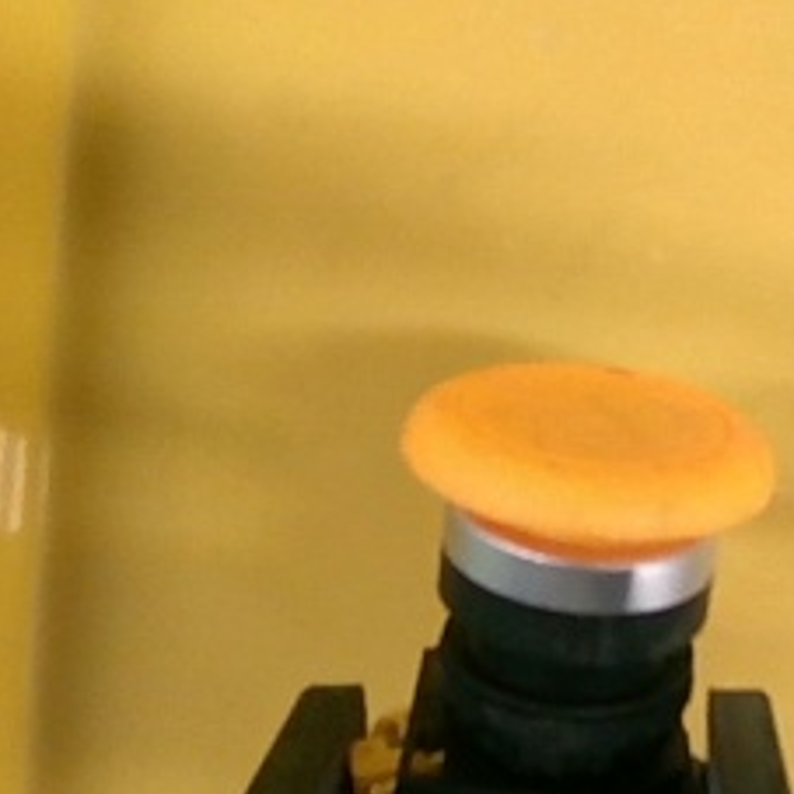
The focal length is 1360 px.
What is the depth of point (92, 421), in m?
0.20
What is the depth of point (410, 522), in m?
0.20
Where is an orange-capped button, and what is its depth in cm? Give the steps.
Pixel: (585, 456)
Endpoints: (407, 461), (774, 461)
Size in pixels = 774 − 407 = 367 px
True size ≈ 3.9 cm
Depth = focal length × true size / size in pixels = 1360 × 3.9 / 367 = 14.5 cm
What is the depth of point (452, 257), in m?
0.19
